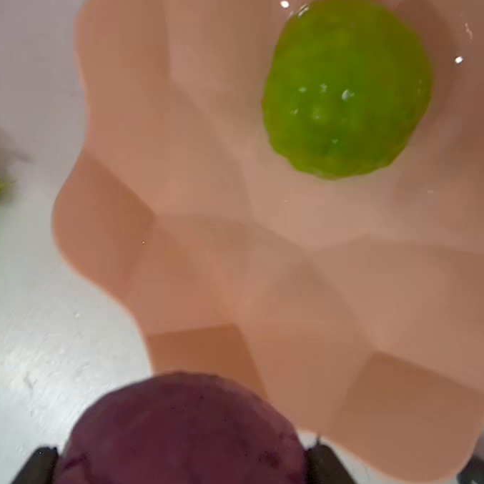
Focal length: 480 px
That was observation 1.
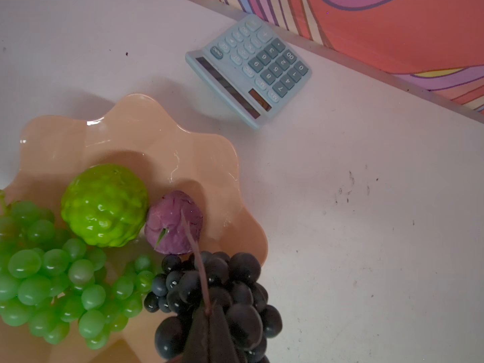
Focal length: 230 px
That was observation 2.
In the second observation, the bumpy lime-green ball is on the left.
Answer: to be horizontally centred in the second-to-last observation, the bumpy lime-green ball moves left.
